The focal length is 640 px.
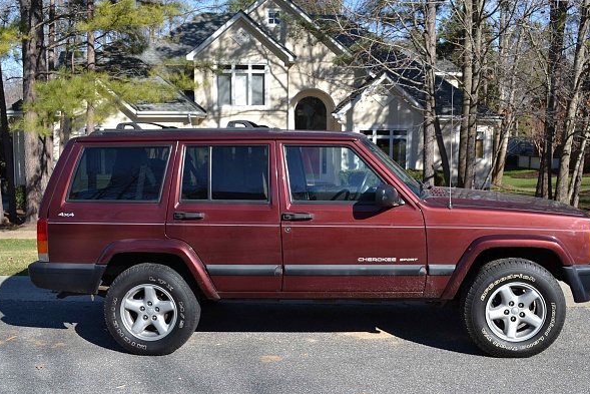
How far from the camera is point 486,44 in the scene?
1420 cm

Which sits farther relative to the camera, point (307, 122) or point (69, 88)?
point (307, 122)

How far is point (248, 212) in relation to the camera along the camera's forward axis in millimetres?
5467

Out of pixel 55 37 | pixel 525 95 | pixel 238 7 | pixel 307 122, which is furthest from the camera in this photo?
pixel 238 7

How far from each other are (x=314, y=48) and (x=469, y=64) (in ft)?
37.5

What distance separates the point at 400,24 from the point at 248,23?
10.1m

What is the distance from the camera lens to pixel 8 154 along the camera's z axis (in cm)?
2309

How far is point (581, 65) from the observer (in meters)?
15.0

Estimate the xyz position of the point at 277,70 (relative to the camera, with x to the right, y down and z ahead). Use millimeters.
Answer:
(-660, -4902, 25069)

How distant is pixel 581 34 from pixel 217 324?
475 inches

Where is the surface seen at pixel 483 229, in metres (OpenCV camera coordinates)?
(1.56, 0.27, 5.30)

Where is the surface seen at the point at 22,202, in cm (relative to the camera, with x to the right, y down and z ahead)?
(-1052, 20, 2505)

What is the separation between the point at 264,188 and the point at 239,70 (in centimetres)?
2005

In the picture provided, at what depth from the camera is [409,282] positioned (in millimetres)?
5394

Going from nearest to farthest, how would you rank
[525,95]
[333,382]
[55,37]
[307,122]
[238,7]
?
1. [333,382]
2. [525,95]
3. [55,37]
4. [307,122]
5. [238,7]

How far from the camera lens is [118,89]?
1671 centimetres

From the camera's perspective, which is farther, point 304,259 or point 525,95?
point 525,95

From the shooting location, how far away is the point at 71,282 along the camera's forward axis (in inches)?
220

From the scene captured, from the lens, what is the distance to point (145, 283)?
18.1ft

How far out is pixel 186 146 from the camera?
568cm

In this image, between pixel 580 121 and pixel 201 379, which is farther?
pixel 580 121

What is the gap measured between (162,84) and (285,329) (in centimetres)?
1351

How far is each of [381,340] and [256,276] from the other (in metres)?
1.33
